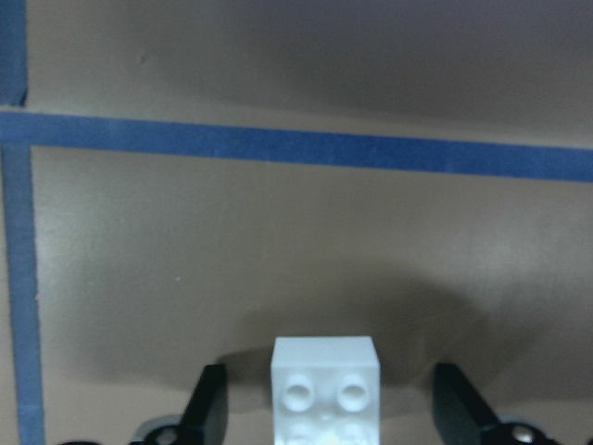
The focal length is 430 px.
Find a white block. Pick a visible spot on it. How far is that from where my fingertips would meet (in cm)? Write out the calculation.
Where the fingertips would meet: at (332, 378), depth ≈ 16.0 cm
White block: at (326, 387), depth ≈ 13.1 cm
Forward = object depth − fingertip depth = 13.1 − 16.0 = -2.9 cm
Right of the fingertips ≈ -0.4 cm
Down from the fingertips ≈ -0.8 cm
Straight-line distance = √(forward² + right² + down²) = √((-2.9)² + (-0.4)² + (-0.8)²) = 3.0 cm
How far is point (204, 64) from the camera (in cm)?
13.5
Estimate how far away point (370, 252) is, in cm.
14.3
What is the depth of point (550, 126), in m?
0.134
